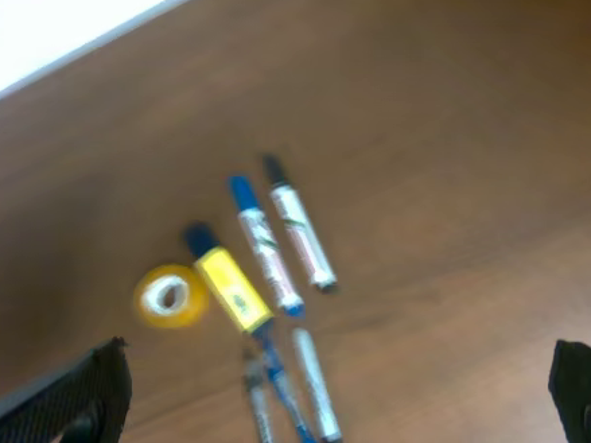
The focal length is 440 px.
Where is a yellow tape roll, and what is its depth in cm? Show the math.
Pixel: (170, 296)
Edges: (135, 296), (206, 296)
Apparent size = 206 - 135 = 71 px
True size ~ 6.2 cm
Distance = focal length * true size / apparent size = 440 * 6.2 / 71 = 38.4 cm
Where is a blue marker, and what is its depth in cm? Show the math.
Pixel: (251, 216)
Edges: (233, 176), (295, 317)
Apparent size = sqrt((295 - 233)**2 + (317 - 176)**2) = 154 px
True size ~ 14.0 cm
Distance = focal length * true size / apparent size = 440 * 14.0 / 154 = 40.0 cm
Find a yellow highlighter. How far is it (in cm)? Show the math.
Pixel: (216, 265)
Edges: (188, 228), (267, 337)
Apparent size = sqrt((267 - 188)**2 + (337 - 228)**2) = 135 px
True size ~ 12.5 cm
Distance = focal length * true size / apparent size = 440 * 12.5 / 135 = 40.7 cm
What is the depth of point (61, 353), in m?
0.40
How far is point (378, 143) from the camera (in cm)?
40.7
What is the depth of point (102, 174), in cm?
44.7
